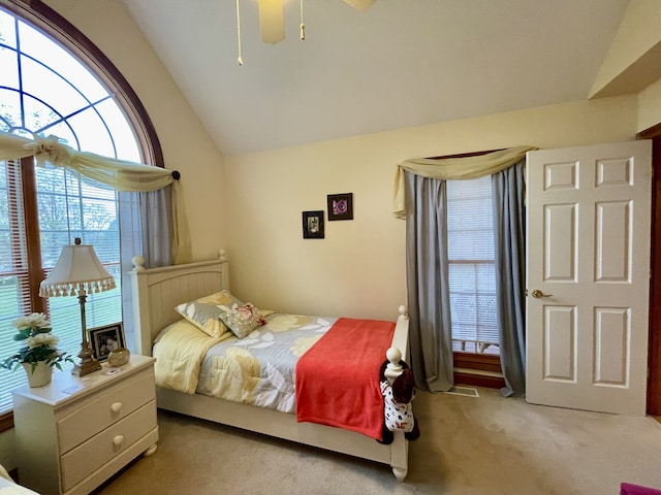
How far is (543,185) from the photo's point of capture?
232cm

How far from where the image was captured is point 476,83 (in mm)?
2373

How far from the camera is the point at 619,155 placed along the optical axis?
2158mm

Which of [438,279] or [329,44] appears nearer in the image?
[329,44]

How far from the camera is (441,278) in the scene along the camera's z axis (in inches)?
106

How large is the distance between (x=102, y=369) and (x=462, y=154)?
3.21m

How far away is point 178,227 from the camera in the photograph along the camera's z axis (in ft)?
9.20

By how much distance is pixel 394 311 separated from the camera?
2.93 metres

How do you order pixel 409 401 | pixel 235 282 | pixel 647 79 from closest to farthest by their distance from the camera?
1. pixel 409 401
2. pixel 647 79
3. pixel 235 282

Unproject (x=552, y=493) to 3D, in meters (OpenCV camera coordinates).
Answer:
(1.21, 1.34, 1.58)

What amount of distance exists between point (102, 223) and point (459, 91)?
3105 mm

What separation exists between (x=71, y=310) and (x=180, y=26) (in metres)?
2.39

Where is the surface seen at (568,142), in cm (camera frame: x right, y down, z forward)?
(197, -87, 240)

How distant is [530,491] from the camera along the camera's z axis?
160 cm

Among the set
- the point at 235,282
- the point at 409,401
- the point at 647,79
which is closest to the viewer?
the point at 409,401

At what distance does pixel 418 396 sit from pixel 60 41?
3930 millimetres

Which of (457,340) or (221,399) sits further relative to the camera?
(457,340)

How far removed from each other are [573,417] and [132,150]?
4237mm

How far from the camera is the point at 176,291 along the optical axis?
8.77 ft

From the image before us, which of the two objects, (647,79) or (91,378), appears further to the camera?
(647,79)

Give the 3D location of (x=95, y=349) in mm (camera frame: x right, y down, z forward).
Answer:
(-1544, 668, 1902)

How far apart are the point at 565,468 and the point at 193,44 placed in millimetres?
4097

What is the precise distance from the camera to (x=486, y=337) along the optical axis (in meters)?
2.69
